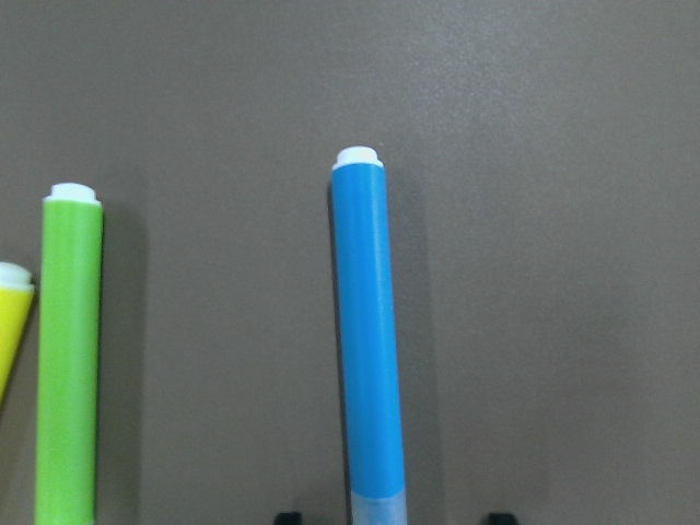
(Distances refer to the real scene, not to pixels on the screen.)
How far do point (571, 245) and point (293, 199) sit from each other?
8.7cm

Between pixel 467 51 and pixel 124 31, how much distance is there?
111 mm

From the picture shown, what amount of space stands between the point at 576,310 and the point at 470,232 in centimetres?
4.0

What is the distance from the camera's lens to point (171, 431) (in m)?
0.15

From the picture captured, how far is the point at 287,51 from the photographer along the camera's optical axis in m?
0.16

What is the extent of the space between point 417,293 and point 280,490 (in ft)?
0.23

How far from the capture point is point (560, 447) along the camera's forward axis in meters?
0.15

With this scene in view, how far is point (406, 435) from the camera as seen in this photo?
0.15 m

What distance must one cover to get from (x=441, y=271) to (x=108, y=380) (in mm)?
107

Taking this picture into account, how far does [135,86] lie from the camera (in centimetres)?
16.2

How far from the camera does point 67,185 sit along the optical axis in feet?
0.49

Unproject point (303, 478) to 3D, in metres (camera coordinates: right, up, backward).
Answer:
(-0.014, -0.065, -0.151)

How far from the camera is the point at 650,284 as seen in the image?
0.506 ft

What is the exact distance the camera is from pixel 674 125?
0.519 ft

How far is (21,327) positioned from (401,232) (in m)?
0.12

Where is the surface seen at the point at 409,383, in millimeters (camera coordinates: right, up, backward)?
(18, -37, -153)

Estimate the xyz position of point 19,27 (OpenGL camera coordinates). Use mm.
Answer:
(-108, 76, -164)

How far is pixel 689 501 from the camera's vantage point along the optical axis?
0.487 feet
